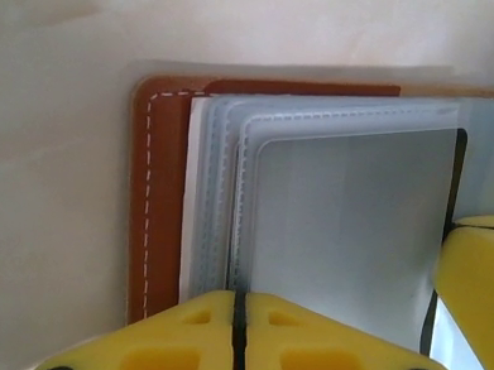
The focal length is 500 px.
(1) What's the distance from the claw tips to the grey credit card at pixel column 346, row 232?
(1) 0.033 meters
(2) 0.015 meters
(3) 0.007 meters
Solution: (1)
